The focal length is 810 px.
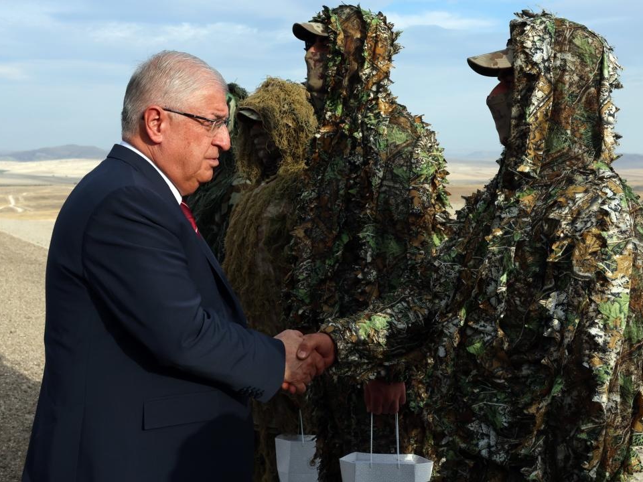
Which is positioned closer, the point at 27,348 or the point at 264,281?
the point at 264,281

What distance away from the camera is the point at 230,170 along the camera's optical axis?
20.6ft

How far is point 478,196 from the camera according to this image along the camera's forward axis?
2.76 meters

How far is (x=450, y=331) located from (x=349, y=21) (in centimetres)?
195

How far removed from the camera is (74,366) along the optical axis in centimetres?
224

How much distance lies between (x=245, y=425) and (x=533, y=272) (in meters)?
1.02

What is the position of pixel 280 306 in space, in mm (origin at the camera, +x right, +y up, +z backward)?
(-218, -349, -4276)

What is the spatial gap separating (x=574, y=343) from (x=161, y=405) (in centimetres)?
116

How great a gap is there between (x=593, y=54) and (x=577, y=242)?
0.60 meters

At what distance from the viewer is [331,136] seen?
3.84 meters

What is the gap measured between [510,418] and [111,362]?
114 cm

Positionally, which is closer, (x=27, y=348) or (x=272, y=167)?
(x=272, y=167)

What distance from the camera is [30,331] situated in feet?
35.6

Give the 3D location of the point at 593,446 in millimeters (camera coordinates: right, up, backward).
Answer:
(719, -544, -2130)

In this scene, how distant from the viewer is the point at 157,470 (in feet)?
7.53

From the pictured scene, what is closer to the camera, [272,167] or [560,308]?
[560,308]

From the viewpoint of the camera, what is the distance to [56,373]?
2.27 m

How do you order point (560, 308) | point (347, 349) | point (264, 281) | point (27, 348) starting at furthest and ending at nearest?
point (27, 348)
point (264, 281)
point (347, 349)
point (560, 308)

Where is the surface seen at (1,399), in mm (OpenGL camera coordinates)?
(-2949, -1461, -7469)

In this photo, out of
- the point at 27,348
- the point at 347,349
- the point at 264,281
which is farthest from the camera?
the point at 27,348

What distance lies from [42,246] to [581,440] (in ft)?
68.3

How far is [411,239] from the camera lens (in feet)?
11.2

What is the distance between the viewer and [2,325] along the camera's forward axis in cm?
1099
